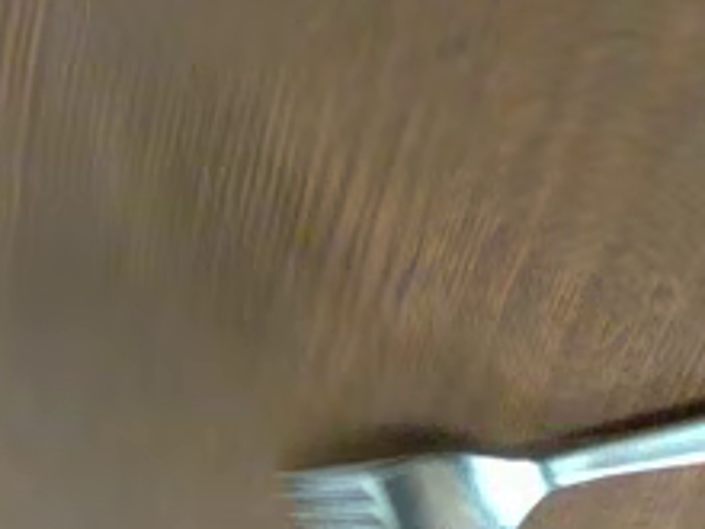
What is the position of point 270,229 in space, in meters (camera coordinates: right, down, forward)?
(-0.018, -0.008, 0.249)

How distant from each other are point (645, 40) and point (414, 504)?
122 mm

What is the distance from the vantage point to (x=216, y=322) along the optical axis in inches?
10.31

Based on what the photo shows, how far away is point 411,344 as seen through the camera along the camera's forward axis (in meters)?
0.242

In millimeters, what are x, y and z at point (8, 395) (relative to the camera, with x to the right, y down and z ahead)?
(-92, 36, 294)

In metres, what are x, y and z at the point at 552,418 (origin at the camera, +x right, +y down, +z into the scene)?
(0.046, 0.035, 0.233)

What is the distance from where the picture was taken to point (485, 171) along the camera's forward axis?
0.225 metres

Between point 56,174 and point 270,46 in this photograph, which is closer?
point 270,46

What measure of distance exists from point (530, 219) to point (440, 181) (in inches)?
0.85

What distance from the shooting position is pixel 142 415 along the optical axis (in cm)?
27.8

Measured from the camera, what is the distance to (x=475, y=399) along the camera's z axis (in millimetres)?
239

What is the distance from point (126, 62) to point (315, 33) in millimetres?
49

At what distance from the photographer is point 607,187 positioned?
0.704 feet

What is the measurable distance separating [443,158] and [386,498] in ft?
0.281

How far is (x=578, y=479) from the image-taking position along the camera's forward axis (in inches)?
9.23

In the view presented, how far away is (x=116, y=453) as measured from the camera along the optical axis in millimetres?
285

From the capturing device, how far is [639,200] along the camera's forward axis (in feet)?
0.699

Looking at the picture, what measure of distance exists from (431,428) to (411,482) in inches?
0.60

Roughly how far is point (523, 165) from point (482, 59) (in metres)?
0.024
